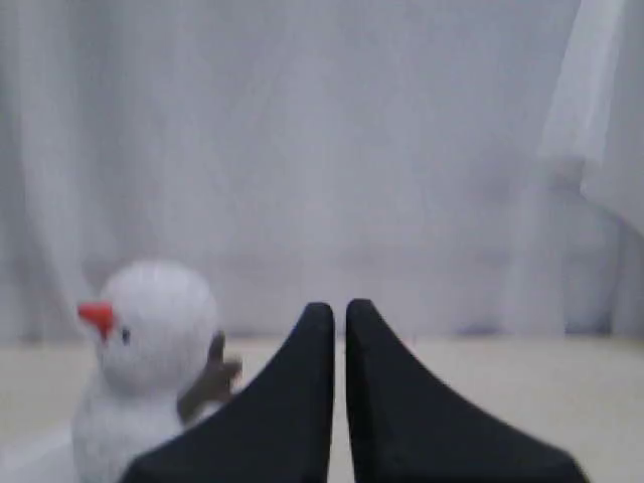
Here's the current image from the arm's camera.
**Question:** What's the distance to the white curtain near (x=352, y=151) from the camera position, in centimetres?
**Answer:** 68.0 cm

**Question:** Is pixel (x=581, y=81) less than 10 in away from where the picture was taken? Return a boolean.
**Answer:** false

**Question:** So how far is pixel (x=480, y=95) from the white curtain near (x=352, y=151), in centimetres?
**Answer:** 18.3 cm

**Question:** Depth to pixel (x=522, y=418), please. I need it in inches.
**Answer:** 22.5 in

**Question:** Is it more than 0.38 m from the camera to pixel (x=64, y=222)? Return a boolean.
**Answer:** true

